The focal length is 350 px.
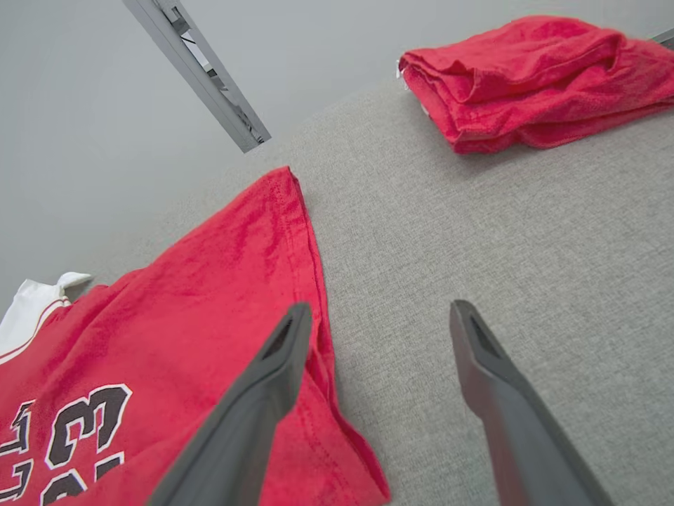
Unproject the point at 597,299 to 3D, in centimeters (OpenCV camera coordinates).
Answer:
(11.8, 2.1, 14.4)

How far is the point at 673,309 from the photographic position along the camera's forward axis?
128 millimetres

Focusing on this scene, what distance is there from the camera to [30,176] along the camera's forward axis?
682 mm

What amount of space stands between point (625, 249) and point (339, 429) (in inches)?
6.24

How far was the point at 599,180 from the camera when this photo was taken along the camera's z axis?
176 millimetres

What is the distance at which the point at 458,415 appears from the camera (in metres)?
0.142

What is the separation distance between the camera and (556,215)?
173 millimetres

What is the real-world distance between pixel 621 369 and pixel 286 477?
0.478 feet

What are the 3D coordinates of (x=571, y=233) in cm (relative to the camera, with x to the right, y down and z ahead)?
(12.0, -1.0, 16.4)

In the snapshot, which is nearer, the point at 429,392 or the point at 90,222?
the point at 429,392

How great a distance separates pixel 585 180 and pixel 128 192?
79.1 centimetres

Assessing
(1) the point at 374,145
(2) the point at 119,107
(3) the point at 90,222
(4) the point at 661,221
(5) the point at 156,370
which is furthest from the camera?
(3) the point at 90,222

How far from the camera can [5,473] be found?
240mm

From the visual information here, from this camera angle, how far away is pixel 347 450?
0.483ft

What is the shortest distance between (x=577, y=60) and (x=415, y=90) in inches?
4.20

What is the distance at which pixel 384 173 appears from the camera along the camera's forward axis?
0.857 feet

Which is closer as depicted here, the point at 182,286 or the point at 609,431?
the point at 609,431

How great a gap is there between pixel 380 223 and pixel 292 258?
64 mm

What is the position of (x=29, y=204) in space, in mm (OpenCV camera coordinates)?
(-597, -94, 716)

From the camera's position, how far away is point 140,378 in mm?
231

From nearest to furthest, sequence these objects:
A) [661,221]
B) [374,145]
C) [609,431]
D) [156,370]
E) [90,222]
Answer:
[609,431]
[661,221]
[156,370]
[374,145]
[90,222]

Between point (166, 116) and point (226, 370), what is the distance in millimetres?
602

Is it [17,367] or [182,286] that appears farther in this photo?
[17,367]
